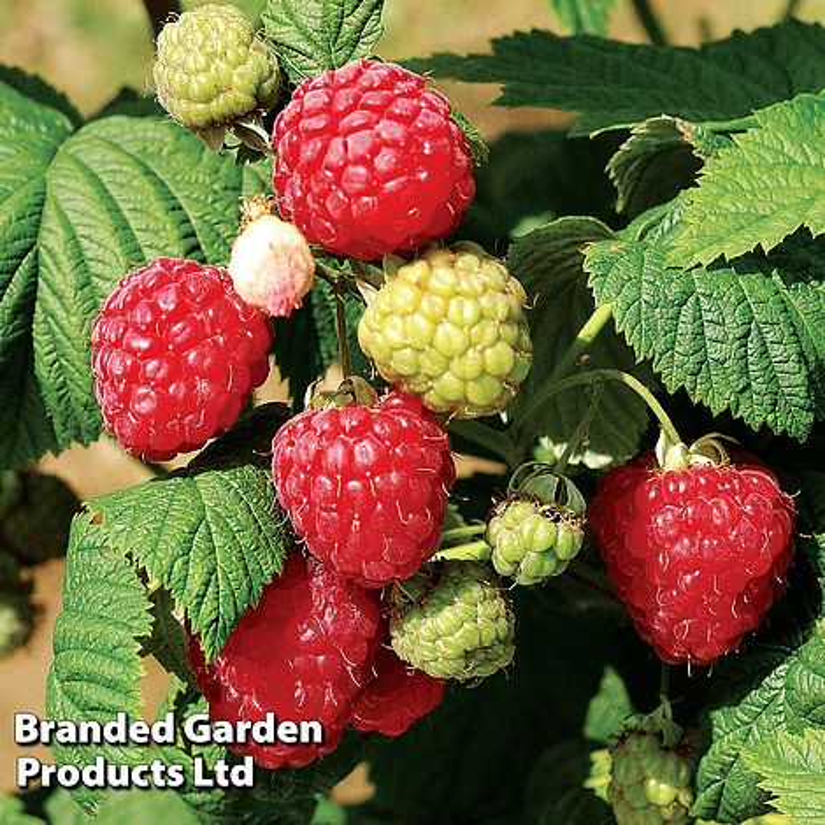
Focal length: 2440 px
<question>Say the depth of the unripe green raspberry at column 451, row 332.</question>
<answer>It's about 0.263 meters away.</answer>
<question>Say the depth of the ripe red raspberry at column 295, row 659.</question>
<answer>It's about 0.287 meters away.</answer>
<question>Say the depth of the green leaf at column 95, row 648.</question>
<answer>It's about 0.290 meters away.</answer>
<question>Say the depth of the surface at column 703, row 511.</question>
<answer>It's about 0.290 meters away.</answer>
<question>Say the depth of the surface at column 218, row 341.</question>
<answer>It's about 0.275 meters away.</answer>
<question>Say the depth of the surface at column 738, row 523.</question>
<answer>It's about 0.290 meters away.</answer>
